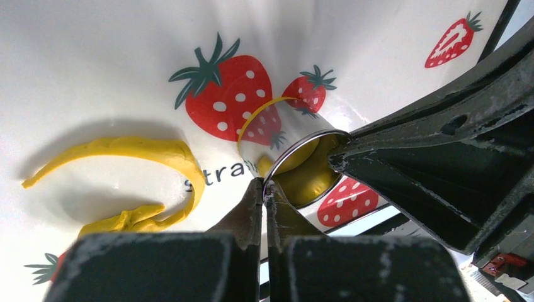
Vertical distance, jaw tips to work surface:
1.1in
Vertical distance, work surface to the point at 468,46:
0.0in
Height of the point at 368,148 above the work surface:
2.0in
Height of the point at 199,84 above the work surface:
0.0in
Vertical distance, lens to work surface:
4.9in
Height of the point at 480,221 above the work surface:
4.0in
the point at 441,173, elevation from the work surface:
3.1in
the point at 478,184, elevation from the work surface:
3.6in
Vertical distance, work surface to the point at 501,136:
3.7in
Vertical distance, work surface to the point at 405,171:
2.7in
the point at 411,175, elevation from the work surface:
2.8in
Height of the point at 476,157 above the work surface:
3.4in
